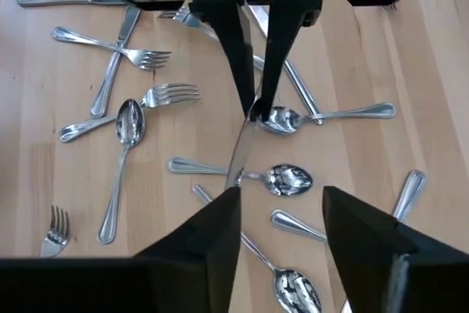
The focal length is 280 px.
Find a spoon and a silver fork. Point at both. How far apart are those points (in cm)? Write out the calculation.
Spoon: at (130, 120), depth ≈ 35.6 cm
Silver fork: at (167, 94), depth ≈ 36.6 cm
Difference in the image plane ≈ 5.5 cm
Depth difference = 36.6 - 35.6 = 1.0 cm
Straight-line distance = √(difference in the image plane² + depth difference²) = √(5.5² + 1.0²) = 5.6 cm
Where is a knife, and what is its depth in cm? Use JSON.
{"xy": [99, 105], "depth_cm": 37.5}
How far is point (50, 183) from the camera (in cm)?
35.9
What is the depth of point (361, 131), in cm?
36.1
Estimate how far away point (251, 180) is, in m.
0.352
